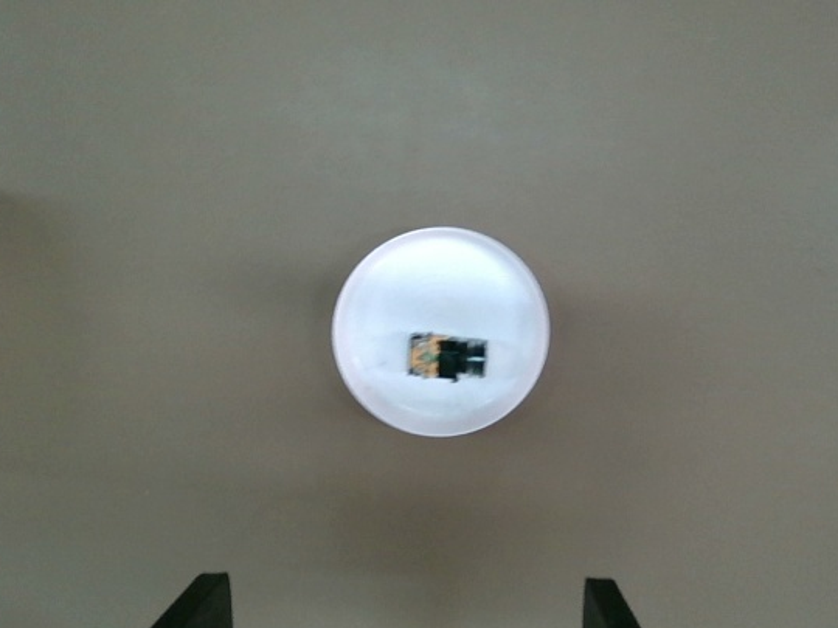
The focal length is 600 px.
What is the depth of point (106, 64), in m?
0.471
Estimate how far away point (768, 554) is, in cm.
60.1
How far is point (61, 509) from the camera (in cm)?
57.3
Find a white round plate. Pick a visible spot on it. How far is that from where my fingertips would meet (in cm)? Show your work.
Where the fingertips would meet: pixel (412, 593), depth ≈ 16.4 cm
White round plate: pixel (453, 282), depth ≈ 51.9 cm
Ahead = object depth − fingertip depth = 51.9 − 16.4 = 35.5 cm
Right of the fingertips ≈ 1.2 cm
Down from the fingertips ≈ -13.9 cm
Total distance = √(ahead² + right² + down²) = √(35.5² + 1.2² + (-13.9)²) = 38.1 cm
